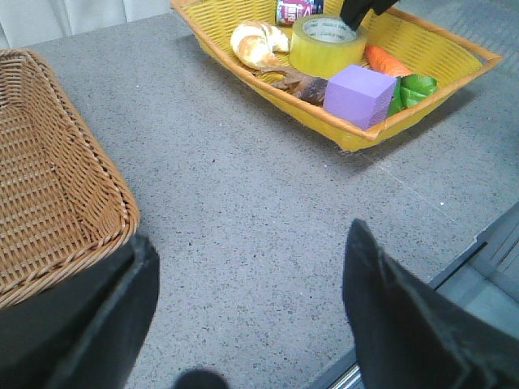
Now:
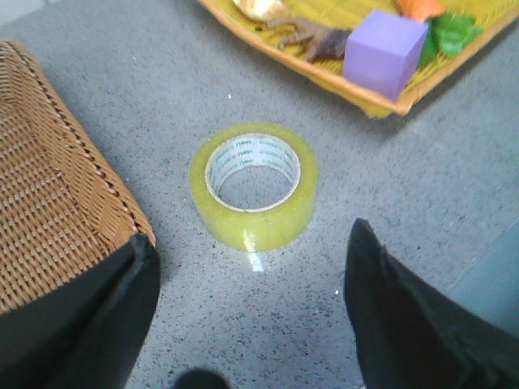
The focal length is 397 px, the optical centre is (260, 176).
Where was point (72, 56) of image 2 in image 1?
[81, 78]
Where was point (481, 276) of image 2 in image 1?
hidden
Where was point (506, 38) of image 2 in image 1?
[464, 106]
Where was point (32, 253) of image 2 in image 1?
[14, 231]
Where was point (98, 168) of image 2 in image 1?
[96, 155]
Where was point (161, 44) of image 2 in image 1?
[164, 78]
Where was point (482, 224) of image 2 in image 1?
[436, 248]
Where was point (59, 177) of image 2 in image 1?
[53, 170]
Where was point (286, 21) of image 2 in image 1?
[277, 69]
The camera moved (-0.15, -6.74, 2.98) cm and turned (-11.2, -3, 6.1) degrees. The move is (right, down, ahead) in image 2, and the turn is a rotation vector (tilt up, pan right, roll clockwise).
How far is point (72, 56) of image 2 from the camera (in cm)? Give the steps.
Same point in image 1: (81, 78)
Lens distortion: small
Corrected for the turn = (81, 78) rotated by (11.2, 3, -6.1) degrees = (81, 14)
Disparity in y = 14 - 56 = -42 px
Pixels from centre = 14 - 176 = -162 px
Depth = (focal length * move down - pixels from centre * move ahead) / disparity = (397 * (-6.74) - (-162) * 2.98) / (-42) = (-2675.78 - (-482.76)) / (-42) = -2193.02 / (-42) = 52.2 cm
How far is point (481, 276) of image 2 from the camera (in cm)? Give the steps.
Same point in image 1: hidden, so can't triangulate
Estimated depth: about 32.7 cm
